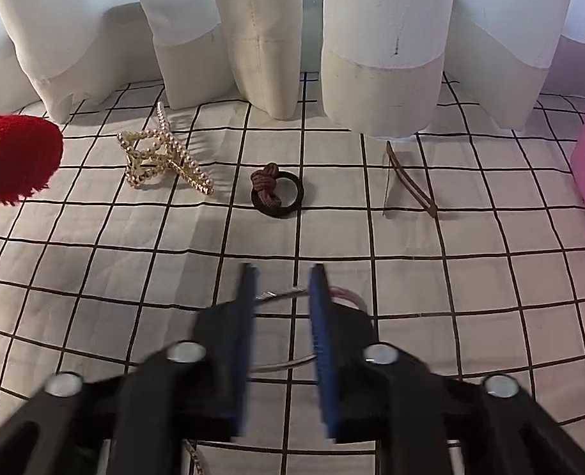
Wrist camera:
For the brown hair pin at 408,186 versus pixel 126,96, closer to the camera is the brown hair pin at 408,186.
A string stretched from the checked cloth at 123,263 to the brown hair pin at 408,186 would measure 8.0 in.
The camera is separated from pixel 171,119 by 12.8 in.
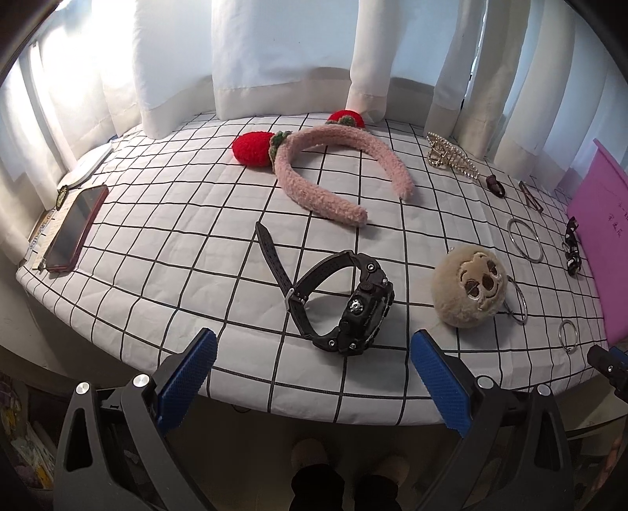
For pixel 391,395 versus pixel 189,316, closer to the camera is pixel 391,395.
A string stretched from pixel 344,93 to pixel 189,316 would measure 16.3 in.
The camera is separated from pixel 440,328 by 6.8 in.
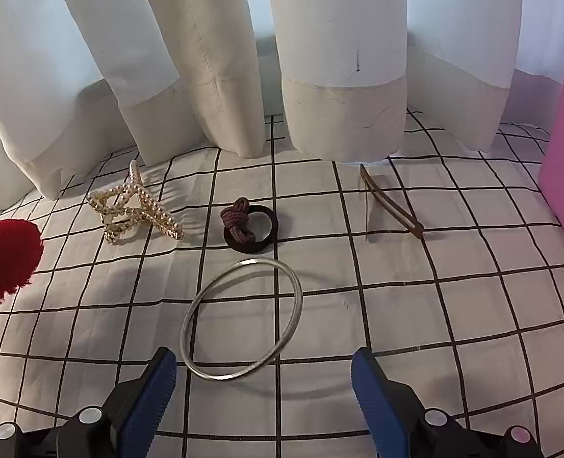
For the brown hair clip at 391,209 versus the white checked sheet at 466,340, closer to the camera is the white checked sheet.
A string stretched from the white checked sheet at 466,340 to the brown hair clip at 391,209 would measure 3.8 in.
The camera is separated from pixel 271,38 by 9.7 in.
